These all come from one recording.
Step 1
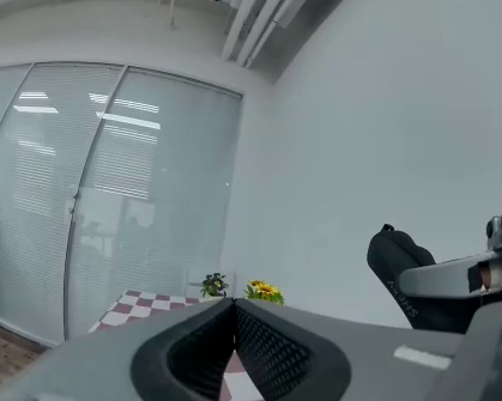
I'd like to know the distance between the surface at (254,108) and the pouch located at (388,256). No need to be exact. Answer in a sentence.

A string stretched from the surface at (254,108) to the pouch located at (388,256) would measure 1.7 m.

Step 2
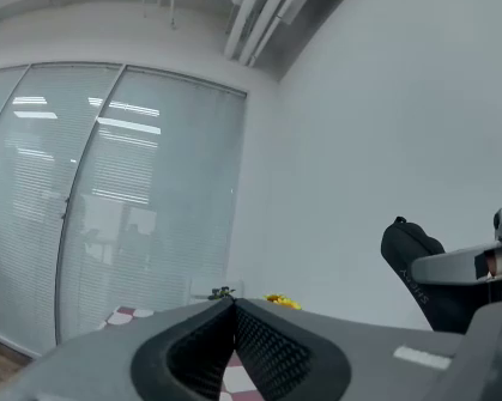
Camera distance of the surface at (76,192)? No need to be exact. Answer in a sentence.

The surface at (76,192) lies at roughly 0.8 m from the camera.

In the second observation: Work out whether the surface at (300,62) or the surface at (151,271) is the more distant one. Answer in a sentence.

Between the surface at (300,62) and the surface at (151,271), the more distant from the lens is the surface at (300,62).

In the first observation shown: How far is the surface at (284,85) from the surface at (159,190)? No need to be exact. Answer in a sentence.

A string stretched from the surface at (284,85) to the surface at (159,190) would measure 1.4 m.

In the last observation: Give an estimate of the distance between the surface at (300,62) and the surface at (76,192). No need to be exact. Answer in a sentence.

As the crow flies, the surface at (300,62) to the surface at (76,192) is 1.9 m.

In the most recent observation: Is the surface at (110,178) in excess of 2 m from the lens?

No.

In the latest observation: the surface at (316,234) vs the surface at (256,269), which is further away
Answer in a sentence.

Depth comparison of the surface at (316,234) and the surface at (256,269): the farther is the surface at (256,269).

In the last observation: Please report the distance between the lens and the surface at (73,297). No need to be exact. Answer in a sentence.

Looking through the camera, the surface at (73,297) is about 0.7 m away.

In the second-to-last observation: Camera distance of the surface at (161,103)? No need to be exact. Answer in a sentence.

By my estimate, the surface at (161,103) is 1.3 m from the camera.

